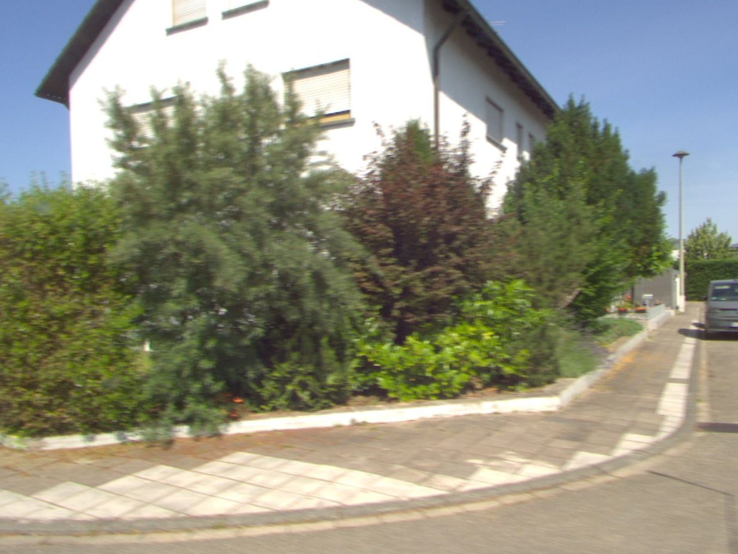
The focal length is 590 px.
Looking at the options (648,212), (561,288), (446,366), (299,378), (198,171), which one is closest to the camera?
(198,171)

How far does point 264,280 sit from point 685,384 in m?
7.27

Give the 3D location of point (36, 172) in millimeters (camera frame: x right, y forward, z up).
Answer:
(-3077, 5680, 925)

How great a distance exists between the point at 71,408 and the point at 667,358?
11796 mm

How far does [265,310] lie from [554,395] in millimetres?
3679

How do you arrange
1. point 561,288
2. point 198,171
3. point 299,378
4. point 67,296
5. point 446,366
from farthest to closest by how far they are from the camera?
point 561,288
point 446,366
point 299,378
point 198,171
point 67,296

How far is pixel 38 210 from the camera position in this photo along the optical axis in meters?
5.30

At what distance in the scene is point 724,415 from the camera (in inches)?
276

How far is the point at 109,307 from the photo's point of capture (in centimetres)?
554

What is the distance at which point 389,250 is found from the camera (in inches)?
288

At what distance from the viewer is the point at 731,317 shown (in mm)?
17188

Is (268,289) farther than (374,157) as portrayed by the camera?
No

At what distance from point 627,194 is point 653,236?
1296 mm

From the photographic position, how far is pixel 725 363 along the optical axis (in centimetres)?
1220

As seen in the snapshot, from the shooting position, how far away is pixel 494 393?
7469 mm

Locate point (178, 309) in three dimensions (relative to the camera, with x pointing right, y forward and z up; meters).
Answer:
(-1.76, 5.54, -0.29)

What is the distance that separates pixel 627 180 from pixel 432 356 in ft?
22.0

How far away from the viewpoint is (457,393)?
6989 mm

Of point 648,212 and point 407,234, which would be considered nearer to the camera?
point 407,234

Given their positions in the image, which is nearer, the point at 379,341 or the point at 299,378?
the point at 299,378

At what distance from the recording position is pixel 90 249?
5.34m

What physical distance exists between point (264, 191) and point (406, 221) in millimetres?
1831

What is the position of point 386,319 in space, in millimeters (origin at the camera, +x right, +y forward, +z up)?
(240, 7710, -539)
